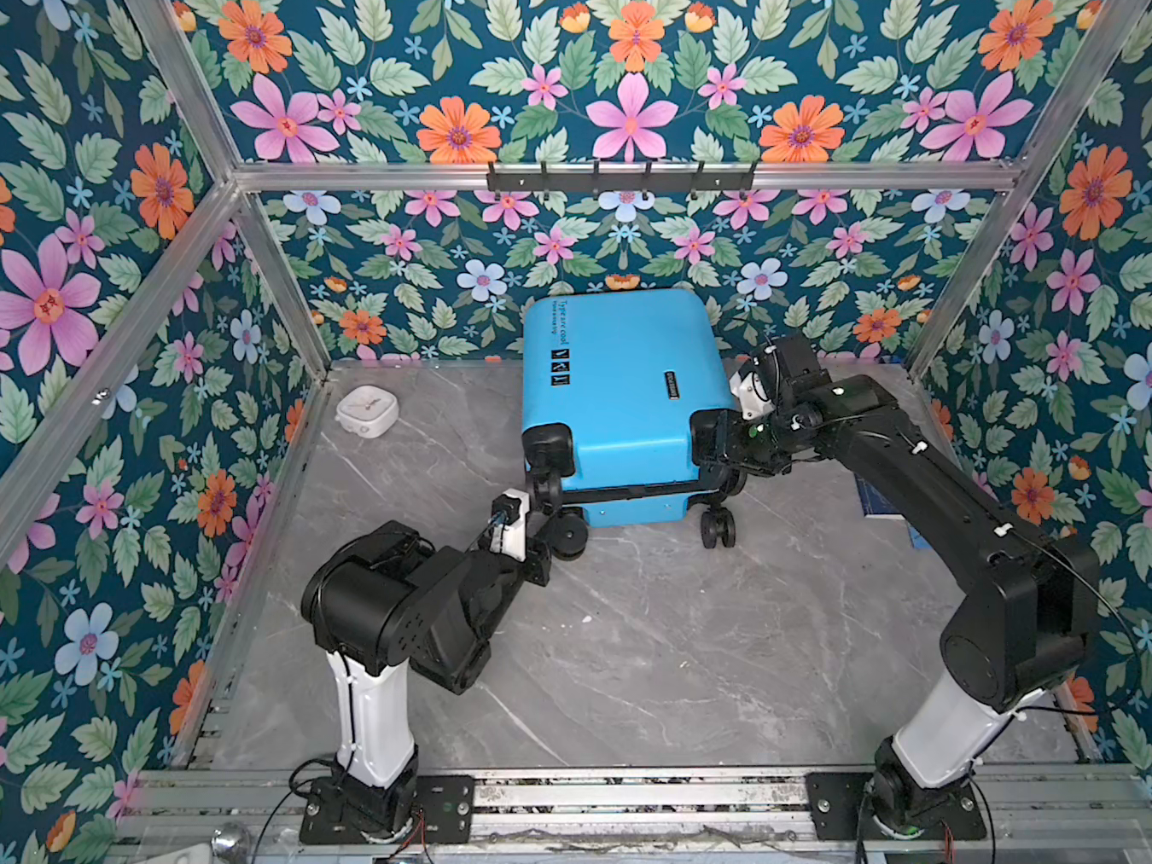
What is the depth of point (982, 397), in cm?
107.8
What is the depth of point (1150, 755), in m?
0.759
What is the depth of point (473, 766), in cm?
78.5
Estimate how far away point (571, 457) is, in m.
0.852
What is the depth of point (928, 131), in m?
0.907
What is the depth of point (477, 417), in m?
1.141
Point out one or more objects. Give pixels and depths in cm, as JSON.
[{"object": "white round device", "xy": [369, 412], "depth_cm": 110.3}, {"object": "black coat hook rail", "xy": [701, 180], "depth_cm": 92.7}, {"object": "aluminium base rail", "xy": [653, 811], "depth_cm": 75.8}]
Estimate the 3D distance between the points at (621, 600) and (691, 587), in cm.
10.8
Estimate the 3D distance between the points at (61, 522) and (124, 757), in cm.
31.3
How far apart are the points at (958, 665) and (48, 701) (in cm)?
88.5
